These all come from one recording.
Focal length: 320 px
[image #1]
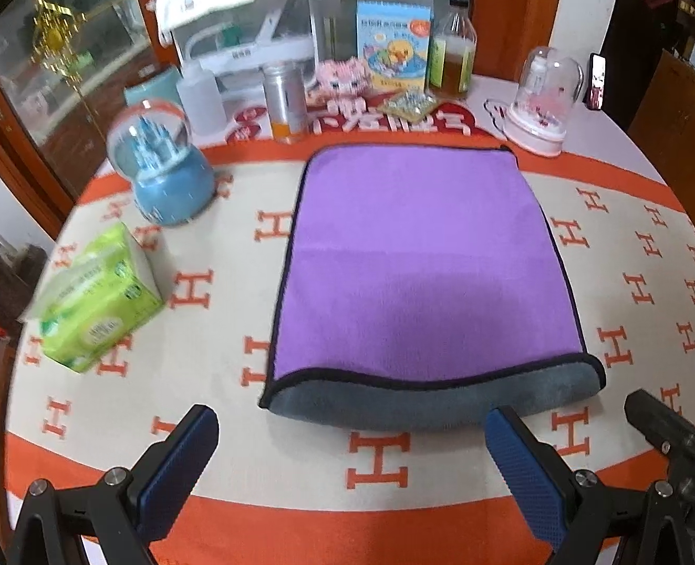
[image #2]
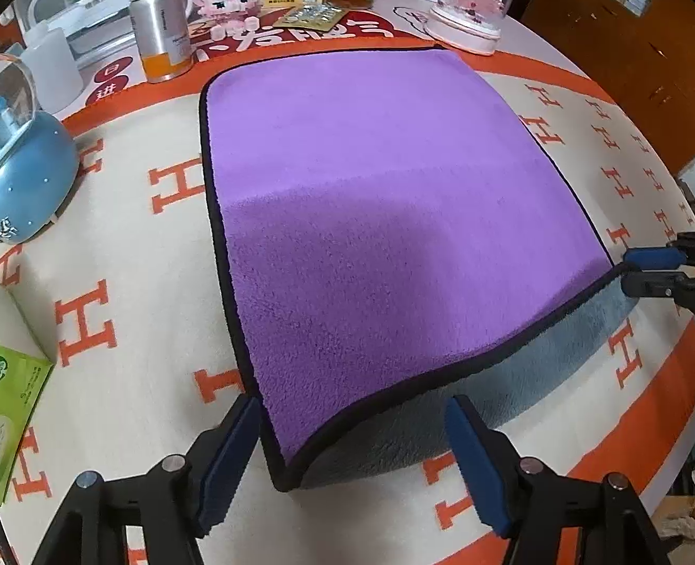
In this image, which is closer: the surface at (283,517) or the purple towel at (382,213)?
The surface at (283,517) is nearer the lens.
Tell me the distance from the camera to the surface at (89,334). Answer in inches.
I'd estimate 5.6 inches.
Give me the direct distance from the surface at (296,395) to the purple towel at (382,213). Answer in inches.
My estimate is 4.5 inches.
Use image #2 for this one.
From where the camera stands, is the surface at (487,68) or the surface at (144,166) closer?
Going with the surface at (144,166).
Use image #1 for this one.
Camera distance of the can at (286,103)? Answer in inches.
About 14.6 inches from the camera.
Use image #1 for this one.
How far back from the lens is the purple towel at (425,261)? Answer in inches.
About 11.8 inches from the camera.
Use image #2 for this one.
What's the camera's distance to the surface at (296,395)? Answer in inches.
About 5.6 inches from the camera.
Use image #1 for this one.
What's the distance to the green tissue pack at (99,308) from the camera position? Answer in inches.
The depth is 9.0 inches.
